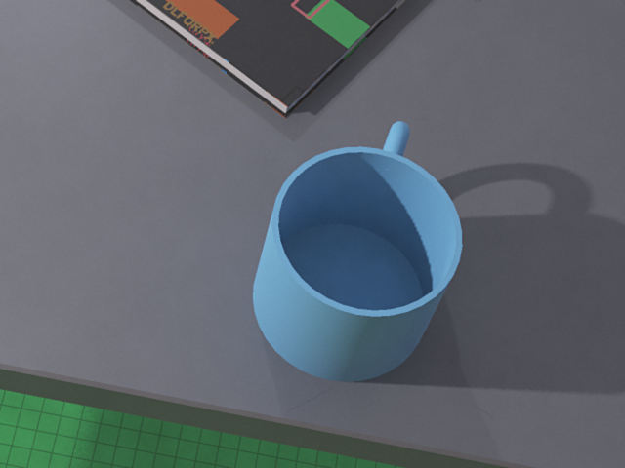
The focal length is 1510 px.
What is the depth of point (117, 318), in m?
0.74
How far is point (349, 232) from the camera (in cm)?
78.3
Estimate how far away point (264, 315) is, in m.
0.74
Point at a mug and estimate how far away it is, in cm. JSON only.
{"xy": [355, 258], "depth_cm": 77.6}
